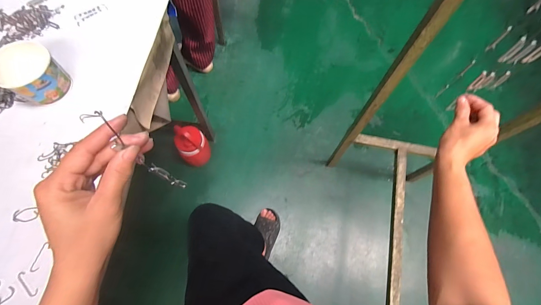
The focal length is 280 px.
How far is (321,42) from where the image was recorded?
1549 mm

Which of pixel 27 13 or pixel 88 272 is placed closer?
pixel 88 272

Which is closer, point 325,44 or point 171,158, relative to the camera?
point 171,158

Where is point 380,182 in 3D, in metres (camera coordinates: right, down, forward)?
(0.504, 0.137, 1.265)

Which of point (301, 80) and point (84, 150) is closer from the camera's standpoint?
point (84, 150)

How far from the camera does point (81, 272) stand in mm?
225

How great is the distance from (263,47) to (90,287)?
4.778 ft

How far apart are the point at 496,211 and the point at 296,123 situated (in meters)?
0.968

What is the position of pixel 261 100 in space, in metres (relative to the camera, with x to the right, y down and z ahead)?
(-0.047, -0.263, 1.404)

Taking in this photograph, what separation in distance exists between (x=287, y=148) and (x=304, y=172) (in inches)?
5.41

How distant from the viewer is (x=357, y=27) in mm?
1577

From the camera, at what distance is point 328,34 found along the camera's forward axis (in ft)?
5.142

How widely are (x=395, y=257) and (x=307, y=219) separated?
42.3 cm

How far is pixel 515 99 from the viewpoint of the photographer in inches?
57.33

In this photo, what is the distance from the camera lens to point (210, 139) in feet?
4.156

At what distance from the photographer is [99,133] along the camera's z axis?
8.98 inches

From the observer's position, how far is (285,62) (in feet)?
4.838

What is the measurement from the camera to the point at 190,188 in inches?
48.29

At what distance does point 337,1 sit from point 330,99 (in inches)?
25.61

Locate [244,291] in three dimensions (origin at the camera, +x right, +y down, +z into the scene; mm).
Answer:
(-42, 219, 432)

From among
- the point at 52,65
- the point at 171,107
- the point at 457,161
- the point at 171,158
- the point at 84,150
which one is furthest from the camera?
the point at 171,107

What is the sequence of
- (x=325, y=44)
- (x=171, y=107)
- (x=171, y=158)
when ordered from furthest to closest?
(x=325, y=44), (x=171, y=107), (x=171, y=158)

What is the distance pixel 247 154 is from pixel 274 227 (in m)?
0.356
